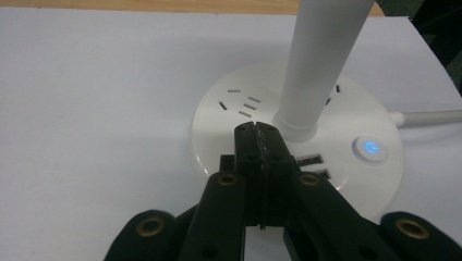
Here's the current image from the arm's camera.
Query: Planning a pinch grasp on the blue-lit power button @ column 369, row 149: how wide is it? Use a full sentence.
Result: Width-wise, the blue-lit power button @ column 369, row 149 comes in at 1.8 centimetres.
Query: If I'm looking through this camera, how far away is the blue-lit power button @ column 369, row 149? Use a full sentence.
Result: The estimated depth of the blue-lit power button @ column 369, row 149 from the camera is 12.3 centimetres.
